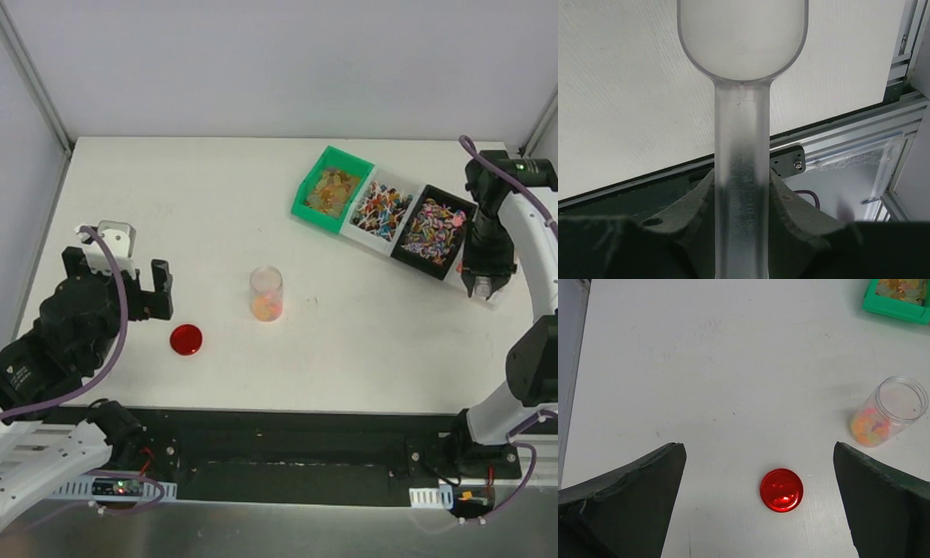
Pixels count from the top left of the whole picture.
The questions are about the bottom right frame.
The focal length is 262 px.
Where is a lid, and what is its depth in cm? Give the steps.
Position in the image: (781, 489)
Edges: (781, 468), (781, 512)
Apparent span = 512 − 468 = 44 px
Real span ≈ 6.4 cm
Distance = focal length × real span / apparent span = 262 × 6.4 / 44 = 38.1 cm
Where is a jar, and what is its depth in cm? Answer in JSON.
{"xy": [889, 411], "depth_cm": 31.5}
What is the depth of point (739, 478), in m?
0.405
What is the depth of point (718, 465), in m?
0.413
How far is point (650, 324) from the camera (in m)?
0.526
